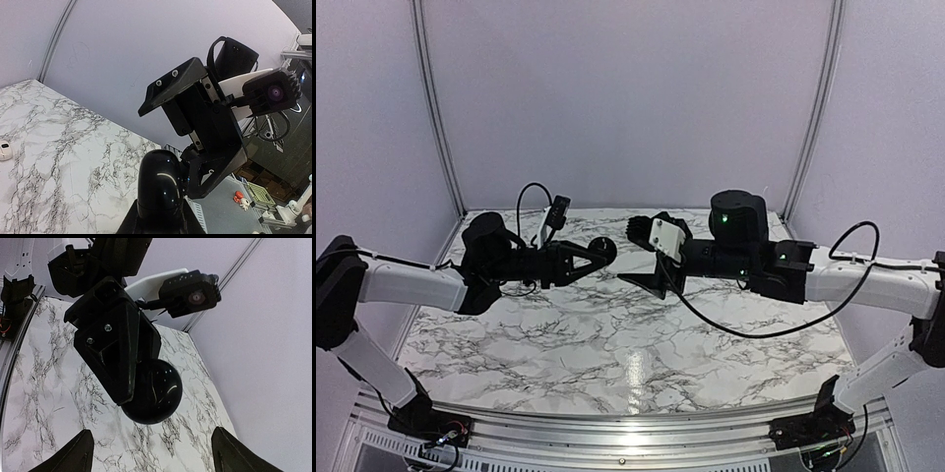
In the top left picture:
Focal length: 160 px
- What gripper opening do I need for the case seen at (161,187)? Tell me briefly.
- Width-wise, the case seen at (161,187) comes in at 1.9 cm.
